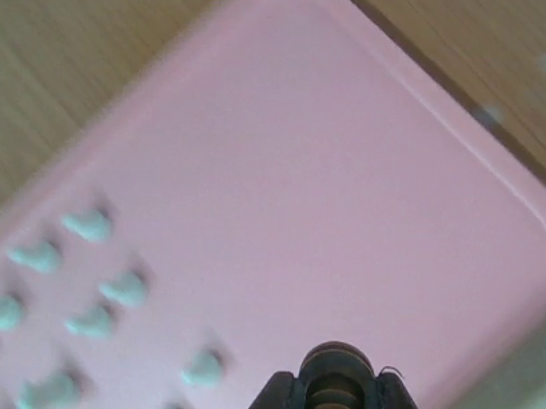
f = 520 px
### Does the spot at pixel 62,126 appear closer to the camera than the tray @ 306,165 in this picture?
[1] Yes
[2] No
[2]

### Under 6 inches from the camera, the spot at pixel 329,22?
[1] Yes
[2] No
[2]

### Please report the distance between the lens and the spot at pixel 487,221.
[1] 9.4 inches
[2] 44.7 inches
[3] 4.3 inches
[4] 20.5 inches
[1]

### How far does the spot at pixel 309,42 lie from the point of view of this shot?
[1] 17.0 inches
[2] 10.9 inches
[2]

### For this image, determine the depth of the spot at pixel 215,175.
[1] 11.0 inches
[2] 7.0 inches
[1]

